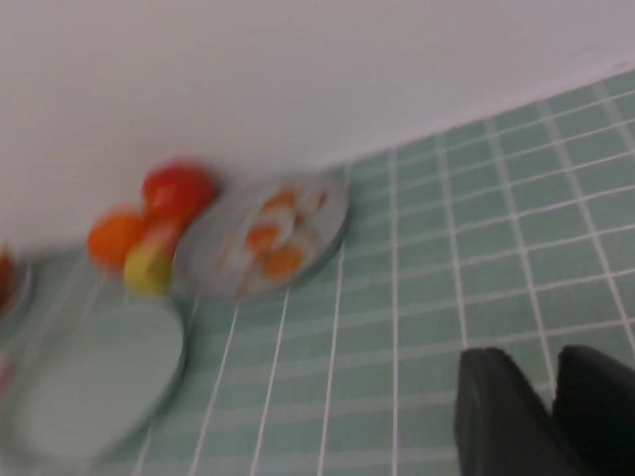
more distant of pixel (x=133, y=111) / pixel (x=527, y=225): Pixel (x=133, y=111).
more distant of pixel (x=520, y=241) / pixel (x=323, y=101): Pixel (x=323, y=101).
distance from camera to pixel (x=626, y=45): 54.6 centimetres.
